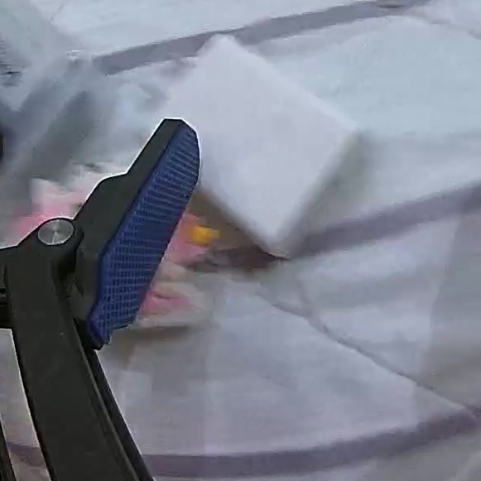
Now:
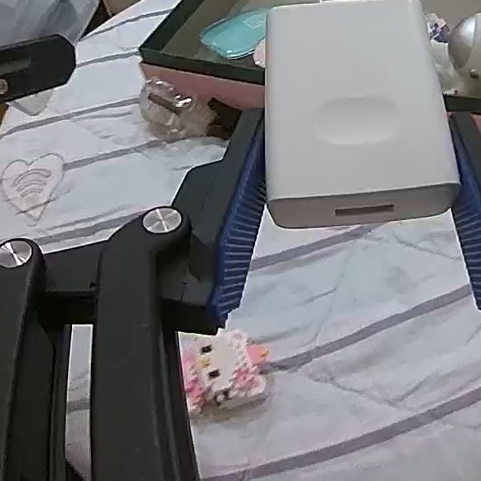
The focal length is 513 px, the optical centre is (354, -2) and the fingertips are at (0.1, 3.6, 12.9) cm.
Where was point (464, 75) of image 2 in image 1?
out of view
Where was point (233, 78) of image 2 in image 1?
out of view
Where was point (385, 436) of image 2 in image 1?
[396, 447]
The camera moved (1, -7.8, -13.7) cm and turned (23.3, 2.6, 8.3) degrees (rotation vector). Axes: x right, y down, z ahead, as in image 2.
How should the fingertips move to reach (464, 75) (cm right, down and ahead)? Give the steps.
Same point in image 1: out of view, so can't triangulate
Depth ≈ 31.4 cm
Right of the camera ≈ 6.9 cm
Down from the camera ≈ 4.9 cm
Offset = (right, down, depth) - fingertips = (6.9, 4.9, 31.4) - (0.1, 3.6, 12.9) = (6.8, 1.3, 18.5) cm
Would the fingertips close on that exact spot? no
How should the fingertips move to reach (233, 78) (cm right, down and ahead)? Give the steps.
Same point in image 1: out of view, so can't triangulate
Depth ≈ 35.0 cm
Right of the camera ≈ -8.5 cm
Down from the camera ≈ 5.6 cm
Offset = (right, down, depth) - fingertips = (-8.5, 5.6, 35.0) - (0.1, 3.6, 12.9) = (-8.6, 2.0, 22.1) cm
Would the fingertips close on that exact spot? no
